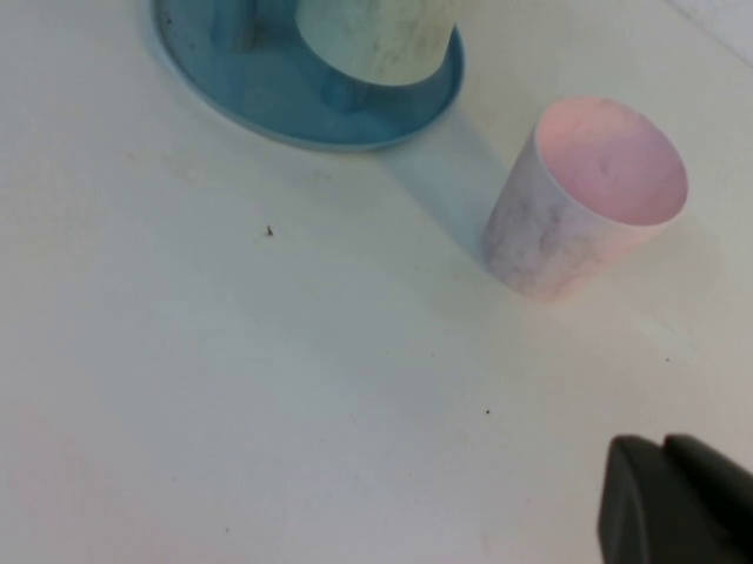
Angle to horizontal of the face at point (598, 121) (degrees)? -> 79
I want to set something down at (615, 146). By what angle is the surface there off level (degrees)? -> 80
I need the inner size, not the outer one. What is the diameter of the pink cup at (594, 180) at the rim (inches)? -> 2.9
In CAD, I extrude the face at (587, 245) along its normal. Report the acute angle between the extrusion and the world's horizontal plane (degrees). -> 9
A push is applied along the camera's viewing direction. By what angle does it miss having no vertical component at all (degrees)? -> 54
